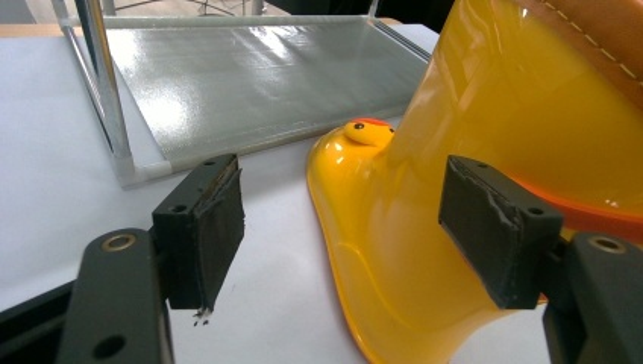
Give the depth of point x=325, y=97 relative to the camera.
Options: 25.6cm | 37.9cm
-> 37.9cm
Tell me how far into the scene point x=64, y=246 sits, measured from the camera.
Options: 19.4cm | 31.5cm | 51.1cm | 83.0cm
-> 19.4cm
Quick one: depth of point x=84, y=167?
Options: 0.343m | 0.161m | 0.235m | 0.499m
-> 0.235m
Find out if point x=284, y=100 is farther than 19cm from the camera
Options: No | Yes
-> Yes
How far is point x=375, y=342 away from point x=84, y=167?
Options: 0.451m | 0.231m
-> 0.231m
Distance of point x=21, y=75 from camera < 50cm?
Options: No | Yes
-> Yes
